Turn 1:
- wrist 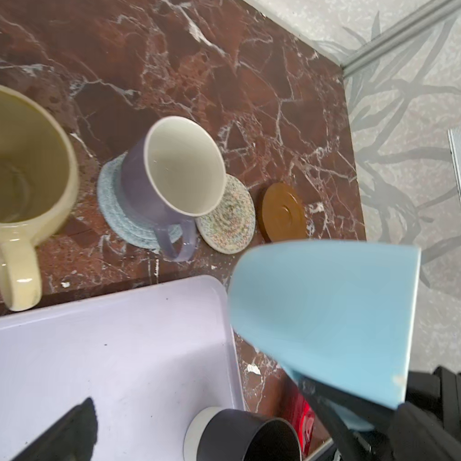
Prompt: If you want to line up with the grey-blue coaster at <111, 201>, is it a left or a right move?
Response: left

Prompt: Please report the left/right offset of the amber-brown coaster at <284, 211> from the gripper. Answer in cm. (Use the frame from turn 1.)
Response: right 7.4 centimetres

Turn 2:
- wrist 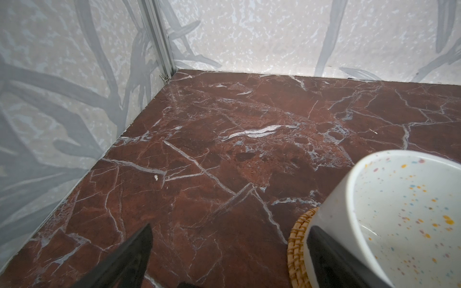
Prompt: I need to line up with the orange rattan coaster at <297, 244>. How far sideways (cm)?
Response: right 6.4 centimetres

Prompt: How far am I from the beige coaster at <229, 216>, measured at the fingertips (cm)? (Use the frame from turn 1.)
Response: 34.4 centimetres

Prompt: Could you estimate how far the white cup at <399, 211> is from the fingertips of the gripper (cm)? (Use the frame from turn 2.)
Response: 12.0 centimetres

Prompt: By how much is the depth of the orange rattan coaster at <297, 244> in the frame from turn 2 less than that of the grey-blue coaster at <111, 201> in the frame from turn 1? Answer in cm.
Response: 16.8 centimetres

